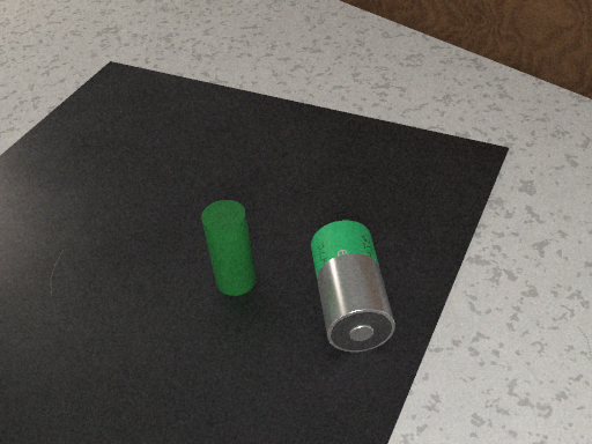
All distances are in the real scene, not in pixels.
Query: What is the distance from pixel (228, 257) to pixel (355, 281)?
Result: 6.7 centimeters.
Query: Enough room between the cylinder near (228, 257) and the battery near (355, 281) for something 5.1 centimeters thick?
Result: No.
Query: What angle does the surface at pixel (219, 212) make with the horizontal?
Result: 0°.
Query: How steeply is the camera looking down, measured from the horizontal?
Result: 44°.
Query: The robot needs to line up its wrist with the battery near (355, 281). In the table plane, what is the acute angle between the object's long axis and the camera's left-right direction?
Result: 83°.
